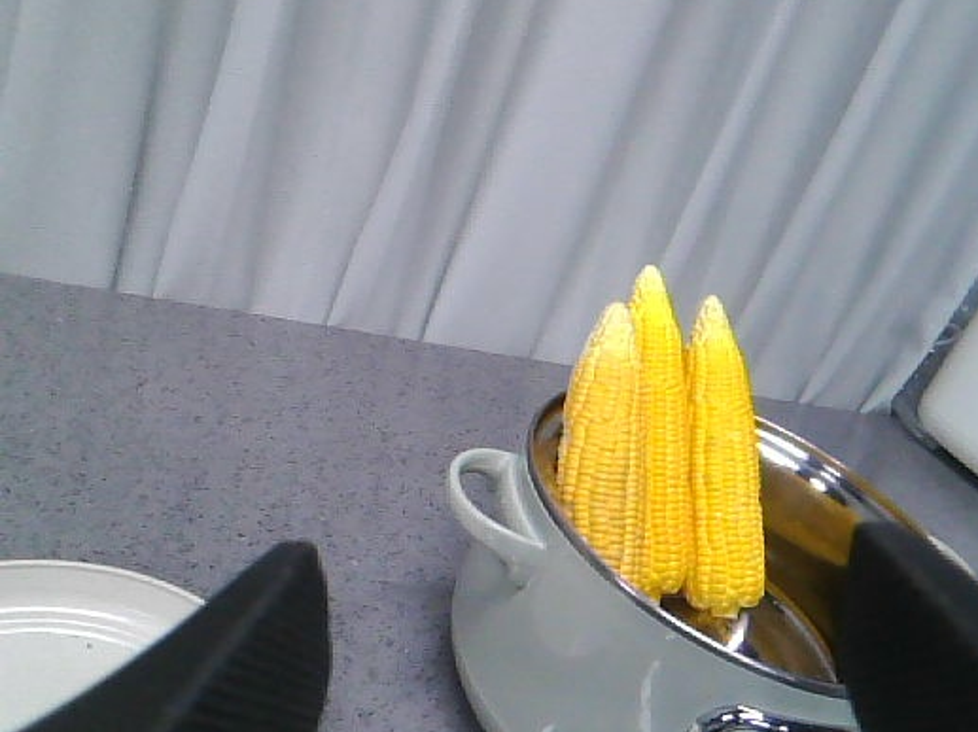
(1) Estimate the position of the corn with respect to the gripper's fingertips: three numbers x, y, z in centimetres, camera axes x right, y down, z forward.
Solution: (7.5, 8.7, 37.4)
